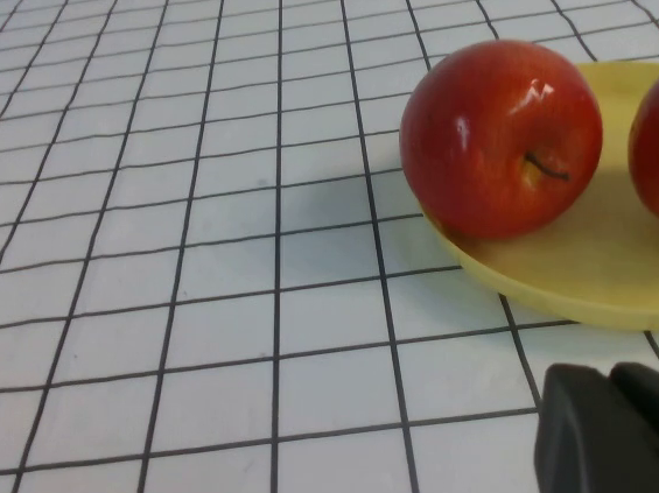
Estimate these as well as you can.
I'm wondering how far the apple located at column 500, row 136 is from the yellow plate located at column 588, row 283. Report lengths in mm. 75 mm.
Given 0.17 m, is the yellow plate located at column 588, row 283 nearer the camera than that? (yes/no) No.
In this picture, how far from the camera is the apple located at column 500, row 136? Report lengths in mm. 269 mm.
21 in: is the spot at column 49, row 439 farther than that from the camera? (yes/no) No.
